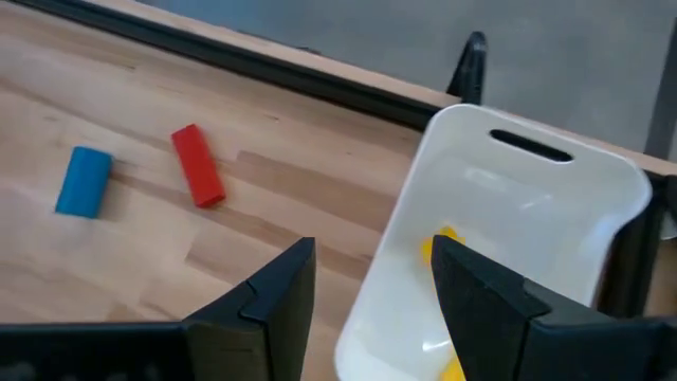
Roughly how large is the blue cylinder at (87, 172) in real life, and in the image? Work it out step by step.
Actual size ≈ 6.2 cm
Edges: (75, 215), (95, 149)
Size in the image = √((95 − 75)² + (215 − 149)²) = 69 px
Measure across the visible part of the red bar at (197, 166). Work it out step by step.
Actual size ≈ 2.8 cm
Edges: (184, 171), (213, 161)
Size in the image = √((213 − 184)² + (171 − 161)²) = 31 px
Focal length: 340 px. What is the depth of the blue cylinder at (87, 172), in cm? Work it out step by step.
Depth = focal length × actual size ÷ size in the image = 340 × 6.2 ÷ 69 = 30.6 cm
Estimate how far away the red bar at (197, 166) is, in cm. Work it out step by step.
Depth = focal length × actual size ÷ size in the image = 340 × 2.8 ÷ 31 = 30.7 cm
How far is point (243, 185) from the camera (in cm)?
32.2
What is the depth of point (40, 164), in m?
0.34
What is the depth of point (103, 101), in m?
0.35
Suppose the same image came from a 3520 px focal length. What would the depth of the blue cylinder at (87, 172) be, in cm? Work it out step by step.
Depth = focal length × actual size ÷ size in the image = 3520 × 6.2 ÷ 69 = 316.3 cm
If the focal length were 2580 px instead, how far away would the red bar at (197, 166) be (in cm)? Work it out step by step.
Depth = focal length × actual size ÷ size in the image = 2580 × 2.8 ÷ 31 = 233.0 cm
